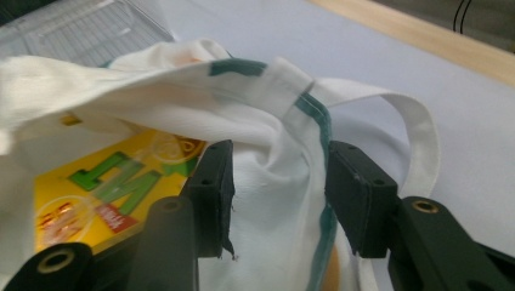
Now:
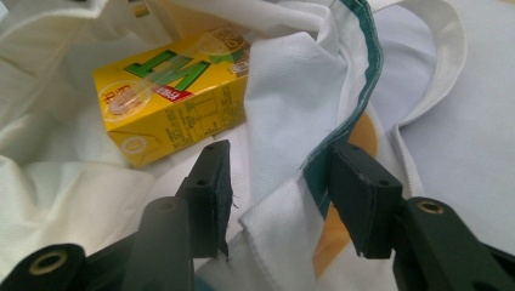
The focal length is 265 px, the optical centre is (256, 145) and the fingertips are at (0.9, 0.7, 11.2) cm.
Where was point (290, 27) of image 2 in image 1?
[242, 143]
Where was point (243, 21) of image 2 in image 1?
[189, 135]
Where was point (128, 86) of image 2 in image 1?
[69, 204]
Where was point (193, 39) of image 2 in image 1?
[149, 135]
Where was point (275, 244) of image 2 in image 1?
out of view
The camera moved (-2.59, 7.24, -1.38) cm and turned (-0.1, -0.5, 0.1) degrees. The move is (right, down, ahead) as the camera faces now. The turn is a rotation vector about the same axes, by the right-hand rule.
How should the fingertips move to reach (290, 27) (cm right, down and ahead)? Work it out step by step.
Match in image 1: (242, 143)
Lens distortion: small
Corrected for the turn = (242, 143) rotated by (0.1, 0.5, -0.1) degrees = (244, 143)
Disparity in y = 143 − 27 = 116 px
Pixels from centre = 143 − 145 = -2 px
Depth = (focal length × move down − pixels from centre × move ahead) / disparity = (265 × 7.24 − (-2) × (-1.38)) / 116 = (1918.6 − 2.76) / 116 = 1915.84 / 116 = 16.5 cm
Right of the camera = (x − centre x) × depth / focal length = (290 − 256) × 16.5 / 265 = 2.1 cm
Down from the camera = (y − centre y) × depth / focal length = (27 − 145) × 16.5 / 265 = -7.3 cm
From the fingertips = (right, down, depth) − fingertips = (2.1, -7.3, 16.5) − (0.9, 0.7, 11.2) = (1.2, -8.0, 5.3) cm
Between the fingers? no
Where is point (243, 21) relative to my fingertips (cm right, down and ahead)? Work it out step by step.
Match in image 1: (189, 135)
Lens distortion: small
Corrected for the turn = (189, 135) rotated by (0.1, 0.5, -0.1) degrees = (191, 135)
Disparity in y = 135 − 21 = 114 px
Pixels from centre = 135 − 145 = -10 px
Depth = (focal length × move down − pixels from centre × move ahead) / disparity = (265 × 7.24 − (-10) × (-1.38)) / 114 = (1918.6 − 13.8) / 114 = 1904.8 / 114 = 16.7 cm
Right of the camera = (x − centre x) × depth / focal length = (243 − 256) × 16.7 / 265 = -0.8 cm
Down from the camera = (y − centre y) × depth / focal length = (21 − 145) × 16.7 / 265 = -7.8 cm
From the fingertips = (right, down, depth) − fingertips = (-0.8, -7.8, 16.7) − (0.9, 0.7, 11.2) = (-1.7, -8.5, 5.5) cm
Between the fingers? no
